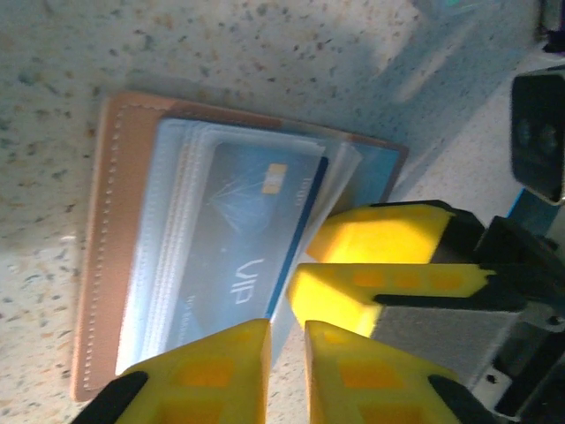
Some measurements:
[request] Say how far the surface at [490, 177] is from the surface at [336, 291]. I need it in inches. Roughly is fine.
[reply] about 13 inches
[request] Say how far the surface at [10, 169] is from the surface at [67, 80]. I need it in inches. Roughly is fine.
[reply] about 1 inch
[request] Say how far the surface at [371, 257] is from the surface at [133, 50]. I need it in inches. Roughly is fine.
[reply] about 5 inches
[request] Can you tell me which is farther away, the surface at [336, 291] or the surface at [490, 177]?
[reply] the surface at [490, 177]
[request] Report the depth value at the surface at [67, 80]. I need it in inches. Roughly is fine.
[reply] about 3 inches
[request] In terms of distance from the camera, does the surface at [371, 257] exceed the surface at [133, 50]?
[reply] yes
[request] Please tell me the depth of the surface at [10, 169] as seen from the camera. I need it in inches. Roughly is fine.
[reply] about 3 inches
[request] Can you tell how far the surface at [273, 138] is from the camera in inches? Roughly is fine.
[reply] about 4 inches
